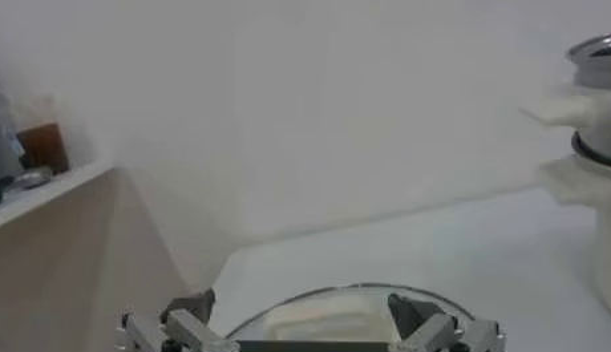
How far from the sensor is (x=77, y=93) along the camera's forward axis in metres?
0.727

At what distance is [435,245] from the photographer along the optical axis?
1.885ft

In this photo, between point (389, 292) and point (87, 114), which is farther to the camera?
point (87, 114)

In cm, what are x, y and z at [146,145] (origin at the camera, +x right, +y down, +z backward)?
(-27.0, -5.2, -73.4)

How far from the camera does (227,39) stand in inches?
26.57

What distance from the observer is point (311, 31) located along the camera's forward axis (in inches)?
25.89

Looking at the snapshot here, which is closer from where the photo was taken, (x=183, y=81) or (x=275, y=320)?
(x=275, y=320)

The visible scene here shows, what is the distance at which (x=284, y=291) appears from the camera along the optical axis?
0.554 metres

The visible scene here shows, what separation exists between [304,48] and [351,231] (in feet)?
0.939

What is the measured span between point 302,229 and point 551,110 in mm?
477

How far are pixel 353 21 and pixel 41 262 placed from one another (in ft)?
2.372

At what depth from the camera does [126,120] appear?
727 mm

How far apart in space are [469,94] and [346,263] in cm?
30.7

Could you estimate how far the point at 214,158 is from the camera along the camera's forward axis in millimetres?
724

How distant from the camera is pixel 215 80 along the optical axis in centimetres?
69.2

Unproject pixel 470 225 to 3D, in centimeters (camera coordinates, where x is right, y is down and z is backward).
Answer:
(22.5, 6.7, -60.1)

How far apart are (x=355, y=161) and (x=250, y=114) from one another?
182 mm

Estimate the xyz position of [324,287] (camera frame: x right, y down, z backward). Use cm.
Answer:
(2.4, 13.9, -54.1)

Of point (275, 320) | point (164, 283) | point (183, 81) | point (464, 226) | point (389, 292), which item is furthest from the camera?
point (164, 283)

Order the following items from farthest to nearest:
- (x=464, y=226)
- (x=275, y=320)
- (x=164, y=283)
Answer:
(x=164, y=283) → (x=464, y=226) → (x=275, y=320)

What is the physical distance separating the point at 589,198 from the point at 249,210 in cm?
51.7

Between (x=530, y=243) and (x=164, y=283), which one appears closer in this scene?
(x=530, y=243)

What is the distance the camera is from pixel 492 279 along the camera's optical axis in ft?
1.545
